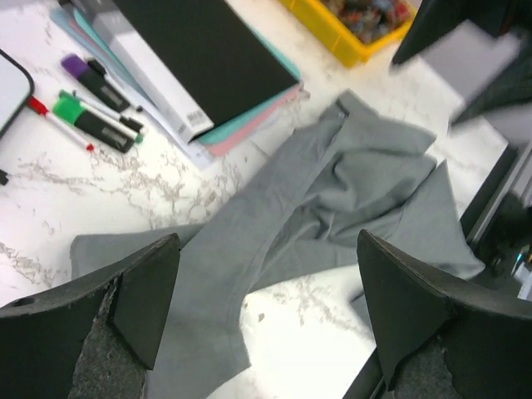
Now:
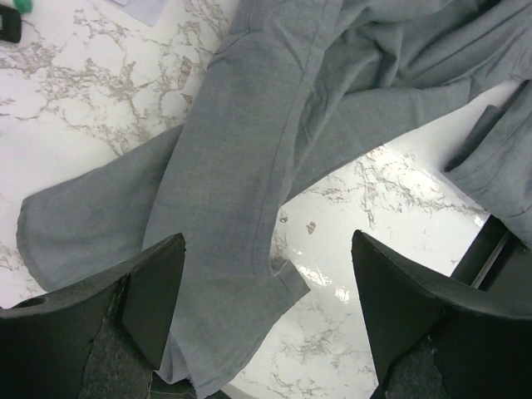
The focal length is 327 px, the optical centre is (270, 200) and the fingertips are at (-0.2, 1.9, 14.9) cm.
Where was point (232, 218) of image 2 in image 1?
[219, 283]
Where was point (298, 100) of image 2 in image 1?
[276, 228]
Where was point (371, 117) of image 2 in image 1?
[311, 255]
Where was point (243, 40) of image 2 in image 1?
[255, 190]
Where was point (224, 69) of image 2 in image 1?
[240, 201]
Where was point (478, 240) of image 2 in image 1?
[370, 361]
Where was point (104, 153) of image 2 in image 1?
[143, 225]
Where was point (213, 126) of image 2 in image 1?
[226, 226]
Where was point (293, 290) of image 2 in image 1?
[238, 362]
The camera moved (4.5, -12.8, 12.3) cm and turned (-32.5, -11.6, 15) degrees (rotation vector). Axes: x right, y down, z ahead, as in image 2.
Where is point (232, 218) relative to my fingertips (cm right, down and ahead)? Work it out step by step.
In image 1: (219, 283)
Lens distortion: small
Without the rotation = (219, 283) rotated by (32.5, 11.6, -15) degrees = (285, 95)
Disparity in y = 95 - 218 = -123 px
Pixels from centre = 95 - 200 = -105 px
Depth = (focal length × move down - pixels from centre × move ahead) / disparity = (327 × (-12.8) - (-105) × 12.3) / (-123) = (-4185.6 - (-1291.5)) / (-123) = -2894.1 / (-123) = 23.5 cm
Right of the camera = (x - centre x) × depth / focal length = (232 - 270) × 23.5 / 327 = -2.7 cm
Down from the camera = (y - centre y) × depth / focal length = (218 - 200) × 23.5 / 327 = 1.3 cm
From the fingertips = (right, down, depth) - fingertips = (-2.7, 1.3, 23.5) - (-0.2, 1.9, 14.9) = (-2.5, -0.6, 8.6) cm
Would the fingertips close on that exact spot? no
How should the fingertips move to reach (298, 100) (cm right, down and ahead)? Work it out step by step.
In image 1: (276, 228)
Lens distortion: small
Without the rotation = (276, 228) rotated by (32.5, 11.6, -15) degrees = (330, 16)
Disparity in y = 16 - 100 = -84 px
Pixels from centre = 16 - 200 = -184 px
Depth = (focal length × move down - pixels from centre × move ahead) / disparity = (327 × (-12.8) - (-184) × 12.3) / (-84) = (-4185.6 - (-2263.2)) / (-84) = -1922.4 / (-84) = 22.9 cm
Right of the camera = (x - centre x) × depth / focal length = (298 - 270) × 22.9 / 327 = 2.0 cm
Down from the camera = (y - centre y) × depth / focal length = (100 - 200) × 22.9 / 327 = -7.0 cm
From the fingertips = (right, down, depth) - fingertips = (2.0, -7.0, 22.9) - (-0.2, 1.9, 14.9) = (2.2, -8.9, 8.0) cm
Would the fingertips close on that exact spot? no
